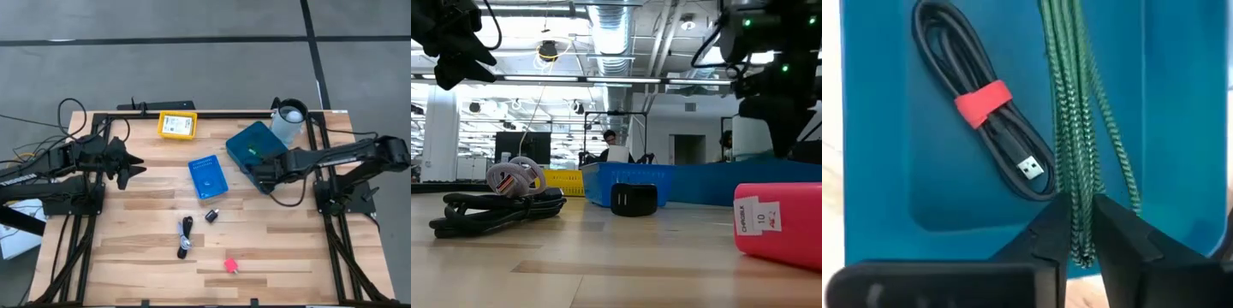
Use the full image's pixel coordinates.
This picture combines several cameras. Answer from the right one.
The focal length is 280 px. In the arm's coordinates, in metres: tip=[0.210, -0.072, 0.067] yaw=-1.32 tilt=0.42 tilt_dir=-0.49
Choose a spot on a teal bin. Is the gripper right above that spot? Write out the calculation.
Teal bin: pixel (874, 128)
Going straight down, the gripper lands at: (1039, 179)
Error right in the picture ≈ -0.083 m
Error up in the picture ≈ 0.030 m
Picture right, in the arm's axes = (cos(yaw), sin(yaw)) = (cos(-1.32), sin(-1.32)) = (0.248, -0.969)
Picture up, in the arm's axes = (-sin(yaw), cos(yaw)) = (0.969, 0.248)
Move = error right × picture right + error up × picture up = -0.083 × (0.248, -0.969) + 0.030 × (0.969, 0.248) = (0.008, 0.088) m
Target = tip + move = (0.210, -0.072) + (0.008, 0.088) = (0.218, 0.016) m
Distance to move = √(0.008² + 0.088²) = 0.088 m
Lined up (within 0.02 m)? 0.088 ≥ 0.02, so no
